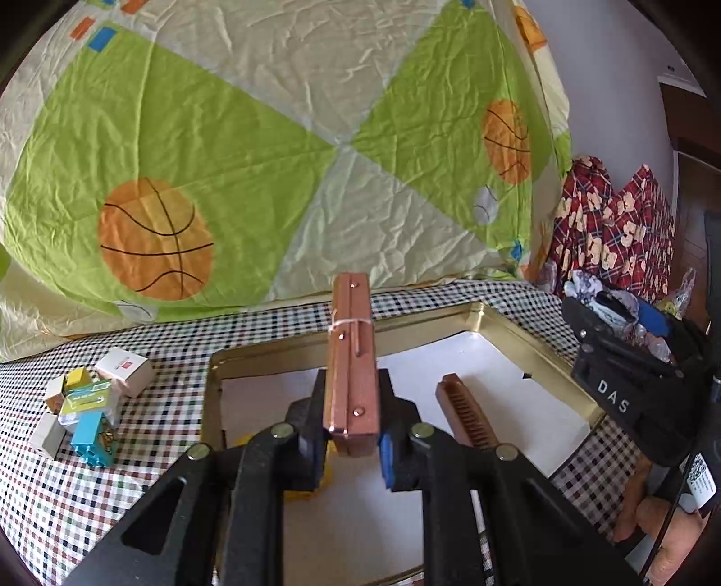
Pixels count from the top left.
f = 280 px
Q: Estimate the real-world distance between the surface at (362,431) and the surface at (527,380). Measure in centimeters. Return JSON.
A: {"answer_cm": 23.4}
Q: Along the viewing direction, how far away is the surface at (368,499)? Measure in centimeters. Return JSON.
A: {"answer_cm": 14.9}
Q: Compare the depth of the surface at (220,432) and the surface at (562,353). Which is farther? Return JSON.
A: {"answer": "surface at (562,353)"}
